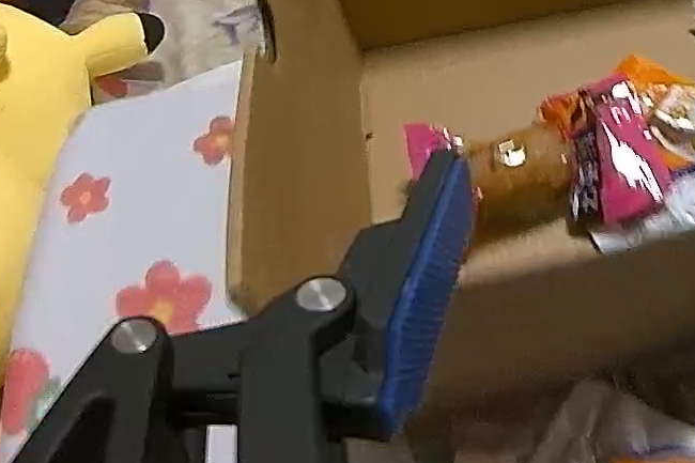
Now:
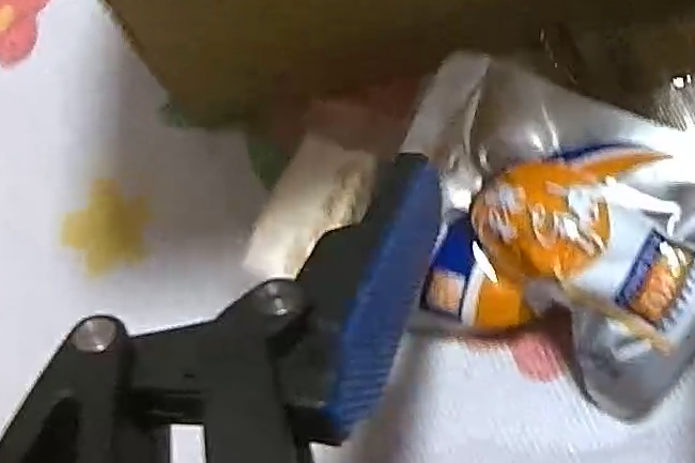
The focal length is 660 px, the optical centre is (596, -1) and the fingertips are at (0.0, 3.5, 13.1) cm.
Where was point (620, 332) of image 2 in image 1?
out of view
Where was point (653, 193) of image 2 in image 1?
out of view
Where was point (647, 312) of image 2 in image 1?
out of view
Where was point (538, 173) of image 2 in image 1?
out of view
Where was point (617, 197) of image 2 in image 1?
out of view
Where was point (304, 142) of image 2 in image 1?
[464, 457]
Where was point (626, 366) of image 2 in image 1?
out of view
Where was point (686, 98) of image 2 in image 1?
out of view
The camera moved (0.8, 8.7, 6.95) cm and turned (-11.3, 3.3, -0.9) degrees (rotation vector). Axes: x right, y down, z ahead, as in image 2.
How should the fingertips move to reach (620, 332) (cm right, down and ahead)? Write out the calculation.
Match in image 1: out of view, so can't triangulate
Depth by eye ≈ 11.7 cm
Right of the camera ≈ 0.5 cm
Down from the camera ≈ 6.5 cm
Offset = (right, down, depth) - fingertips = (0.5, 6.5, 11.7) - (0.0, 3.5, 13.1) = (0.5, 3.0, -1.4) cm
Would the fingertips close on that exact spot? no
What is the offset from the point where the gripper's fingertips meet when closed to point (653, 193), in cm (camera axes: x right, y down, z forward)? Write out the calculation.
Match in image 1: out of view, so can't triangulate
Depth by eye ≈ 13.3 cm
Right of the camera = (x - centre x) · depth / focal length = (653 - 596) · 13.3 / 660 = 1.1 cm
Down from the camera = (y - centre y) · depth / focal length = (193 - (-1)) · 13.3 / 660 = 3.9 cm
Offset = (right, down, depth) - fingertips = (1.1, 3.9, 13.3) - (0.0, 3.5, 13.1) = (1.1, 0.4, 0.2) cm
Would the fingertips close on that exact spot? yes
